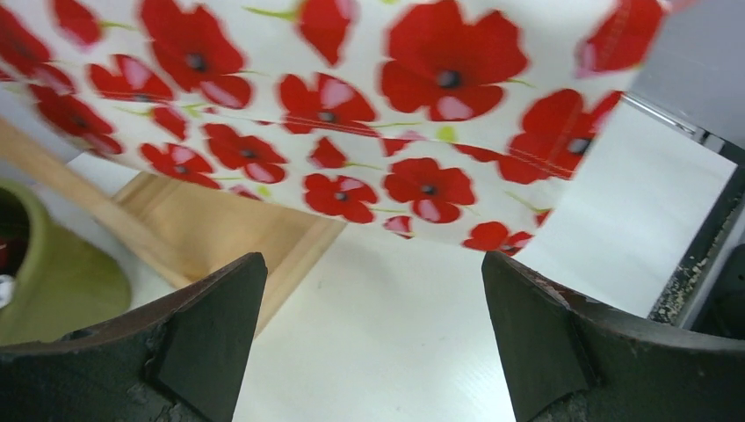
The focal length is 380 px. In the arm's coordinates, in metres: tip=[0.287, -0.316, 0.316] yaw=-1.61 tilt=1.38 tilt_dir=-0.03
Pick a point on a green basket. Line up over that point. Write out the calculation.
Green basket: at (70, 294)
Where the gripper would land: (383, 360)
Gap right in the image ≈ -0.278 m
Gap up in the image ≈ 0.042 m
Image right, in the arm's axes = (cos(yaw), sin(yaw)) = (cos(-1.61), sin(-1.61)) = (-0.039, -0.999)
Image up, in the arm's axes = (-sin(yaw), cos(yaw)) = (0.999, -0.039)
Move = gap right * image right + gap up * image up = -0.278 * (-0.039, -0.999) + 0.042 * (0.999, -0.039) = (0.053, 0.276) m
New position = tip + move = (0.287, -0.316) + (0.053, 0.276) = (0.340, -0.040) m
Distance to move = sqrt(0.053^2 + 0.276^2) = 0.281 m
Lined up already (within 0.02 m)? 0.281 >= 0.02, so no
